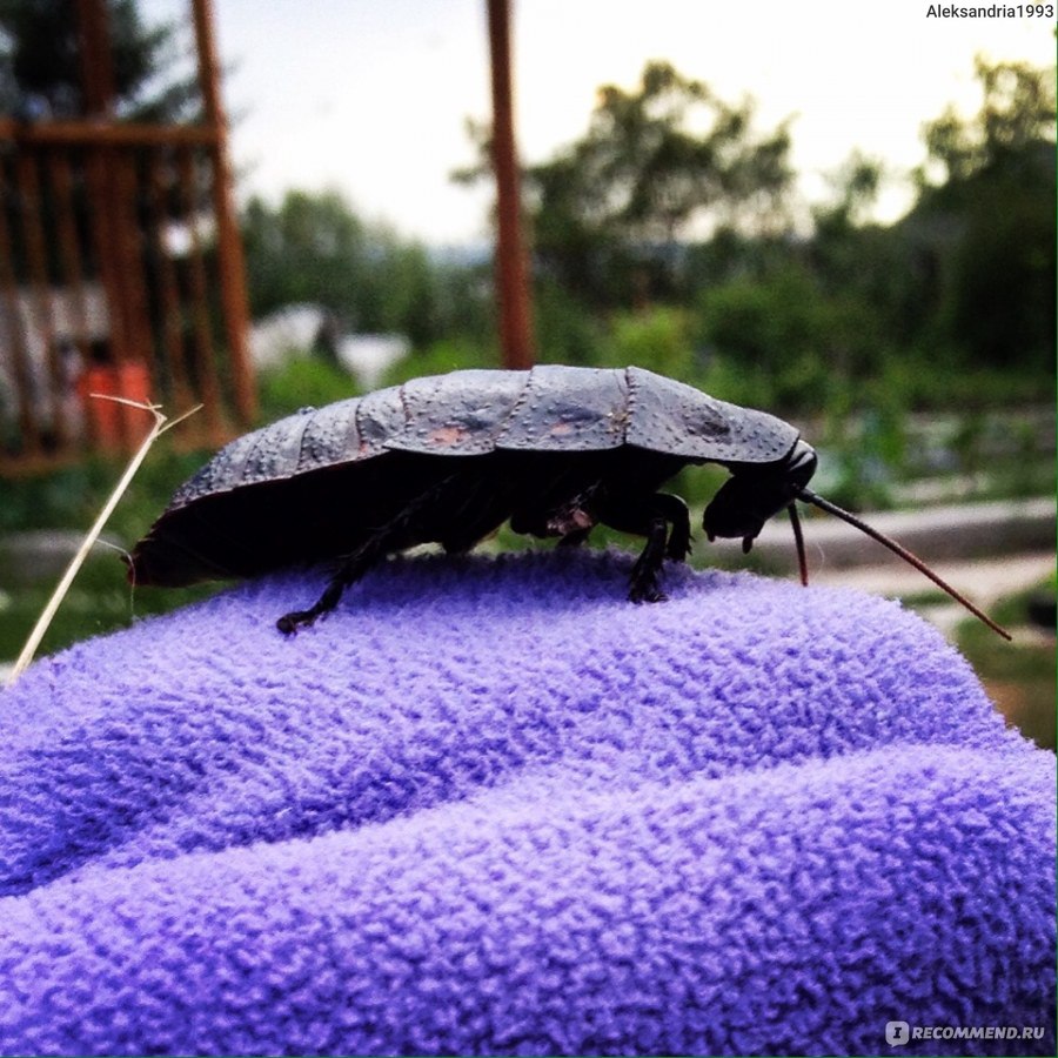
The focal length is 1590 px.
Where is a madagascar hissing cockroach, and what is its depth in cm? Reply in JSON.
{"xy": [482, 477], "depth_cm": 13.5}
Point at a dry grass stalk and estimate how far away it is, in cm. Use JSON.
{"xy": [95, 527], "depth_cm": 15.0}
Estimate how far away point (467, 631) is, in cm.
13.3
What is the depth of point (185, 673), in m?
0.128
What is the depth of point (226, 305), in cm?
21.6
